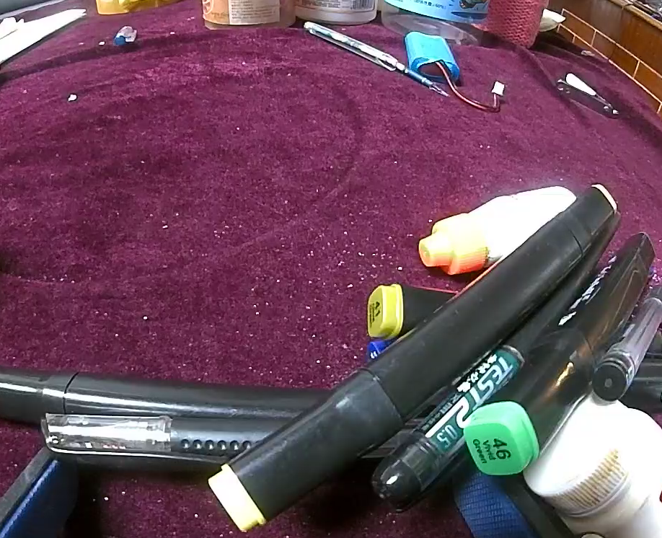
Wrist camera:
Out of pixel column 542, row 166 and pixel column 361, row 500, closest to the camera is pixel column 361, row 500.
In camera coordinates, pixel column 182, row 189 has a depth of 17.9 cm.
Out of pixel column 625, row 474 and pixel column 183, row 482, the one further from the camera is pixel column 183, row 482.
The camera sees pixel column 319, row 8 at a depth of 34.5 cm.
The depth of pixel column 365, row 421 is 7.9 cm.
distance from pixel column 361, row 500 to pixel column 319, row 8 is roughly 37.7 cm
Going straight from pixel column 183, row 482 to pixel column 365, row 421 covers 5.4 cm.
